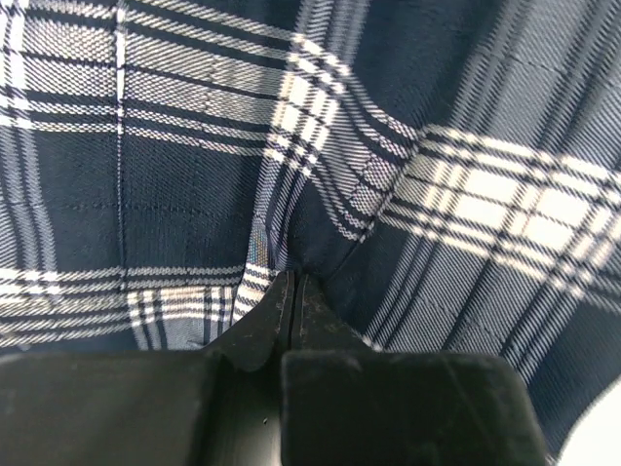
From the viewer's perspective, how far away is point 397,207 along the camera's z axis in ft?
0.403

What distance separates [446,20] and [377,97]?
0.089ft

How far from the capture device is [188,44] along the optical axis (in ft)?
0.383

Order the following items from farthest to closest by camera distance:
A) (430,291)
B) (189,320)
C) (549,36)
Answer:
(189,320)
(430,291)
(549,36)

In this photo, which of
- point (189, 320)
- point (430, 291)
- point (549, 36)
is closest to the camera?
point (549, 36)

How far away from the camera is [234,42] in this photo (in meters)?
0.117

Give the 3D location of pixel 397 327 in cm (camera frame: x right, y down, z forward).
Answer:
(3.0, 3.3, 13.1)

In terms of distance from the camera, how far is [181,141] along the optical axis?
0.421 feet

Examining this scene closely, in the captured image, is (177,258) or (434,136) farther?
(177,258)

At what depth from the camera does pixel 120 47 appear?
0.376 feet

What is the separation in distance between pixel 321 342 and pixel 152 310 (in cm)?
9.8

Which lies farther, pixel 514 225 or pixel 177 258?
pixel 177 258

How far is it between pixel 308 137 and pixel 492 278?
2.93 inches

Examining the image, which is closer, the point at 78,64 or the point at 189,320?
the point at 78,64

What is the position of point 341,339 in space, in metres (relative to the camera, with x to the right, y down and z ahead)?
(0.007, 0.023, 0.082)

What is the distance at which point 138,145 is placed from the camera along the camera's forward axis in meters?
0.126

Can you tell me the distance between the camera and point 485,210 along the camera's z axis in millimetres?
113

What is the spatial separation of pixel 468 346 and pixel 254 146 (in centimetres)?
9.9

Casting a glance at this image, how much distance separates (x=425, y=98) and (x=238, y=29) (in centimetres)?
6.0

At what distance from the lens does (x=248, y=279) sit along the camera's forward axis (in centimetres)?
15.0

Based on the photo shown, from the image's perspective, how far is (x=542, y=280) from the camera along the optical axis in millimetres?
113

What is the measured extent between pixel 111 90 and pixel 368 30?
81 mm

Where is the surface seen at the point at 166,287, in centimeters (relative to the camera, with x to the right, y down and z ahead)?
(-5.6, 2.1, 14.8)
